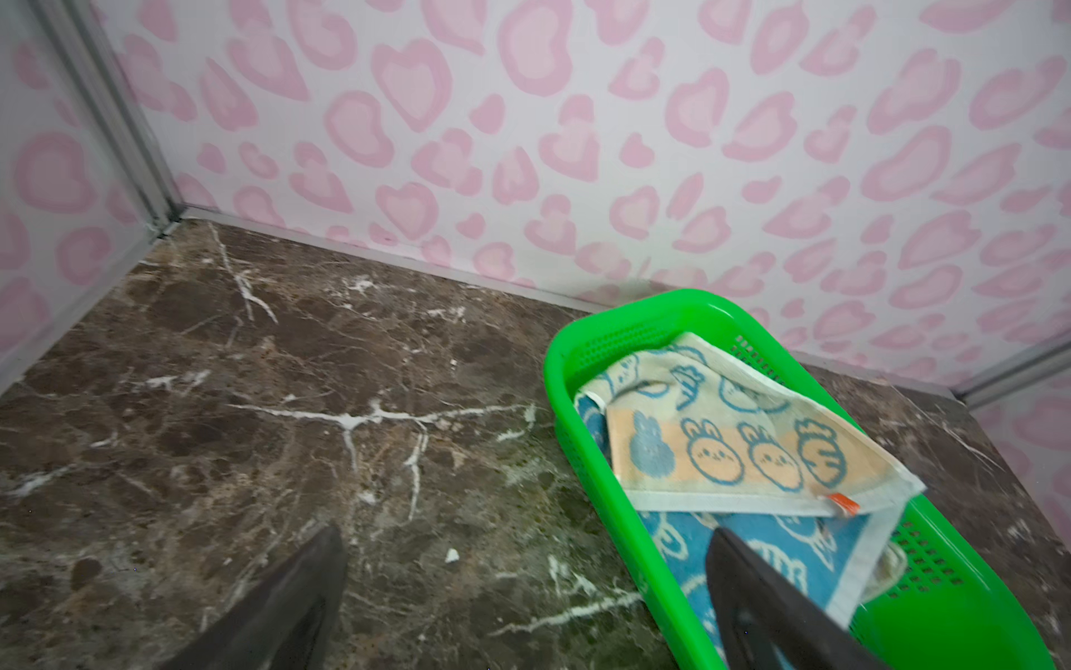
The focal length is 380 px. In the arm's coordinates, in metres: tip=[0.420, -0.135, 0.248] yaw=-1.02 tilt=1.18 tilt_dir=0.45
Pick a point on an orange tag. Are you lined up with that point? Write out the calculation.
Orange tag: at (845, 503)
Where the gripper would land if lowered straight down: (435, 632)
Gap right in the picture: about 0.316 m
Gap up in the picture: about 0.076 m
Picture right, in the arm's axes = (cos(yaw), sin(yaw)) = (cos(-1.02), sin(-1.02)) = (0.523, -0.852)
Picture up, in the arm's axes = (-sin(yaw), cos(yaw)) = (0.852, 0.523)
Move = gap right * picture right + gap up * picture up = 0.316 * (0.523, -0.852) + 0.076 * (0.852, 0.523) = (0.230, -0.229) m
Goal = tip + move = (0.420, -0.135) + (0.230, -0.229) = (0.650, -0.364) m
Distance to move = sqrt(0.230^2 + (-0.229)^2) = 0.325 m
Lined up (within 0.02 m)? 0.325 >= 0.02, so no
